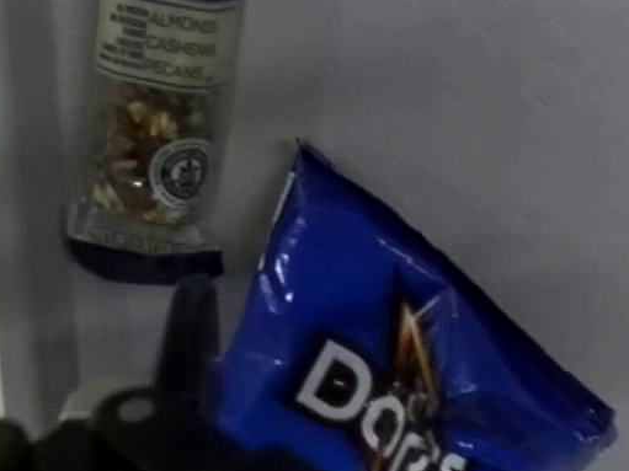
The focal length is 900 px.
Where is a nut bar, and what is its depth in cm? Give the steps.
Position in the image: (170, 26)
Edge pixels: (97, 22), (239, 36)
Size in pixels = √((239 − 97)² + (36 − 22)²) = 143 px
Physical size ≈ 3.7 cm
Depth = focal length × physical size ÷ size in pixels = 900 × 3.7 ÷ 143 = 23.3 cm
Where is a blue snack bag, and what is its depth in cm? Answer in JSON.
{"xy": [400, 324], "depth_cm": 23.3}
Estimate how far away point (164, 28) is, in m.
0.23
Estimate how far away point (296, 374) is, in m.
0.24
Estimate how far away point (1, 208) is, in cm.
25.4
